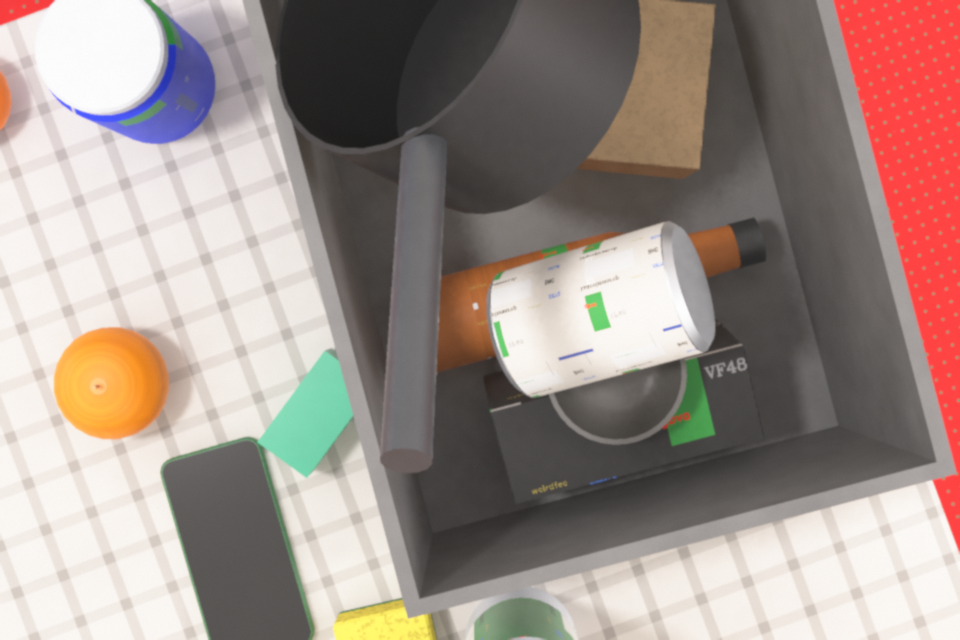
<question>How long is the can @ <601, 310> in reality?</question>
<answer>12 centimeters.</answer>
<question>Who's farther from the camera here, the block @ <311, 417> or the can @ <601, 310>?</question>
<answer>The block.</answer>
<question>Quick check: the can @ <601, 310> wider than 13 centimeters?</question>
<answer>No.</answer>
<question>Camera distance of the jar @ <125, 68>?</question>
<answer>85 centimeters.</answer>
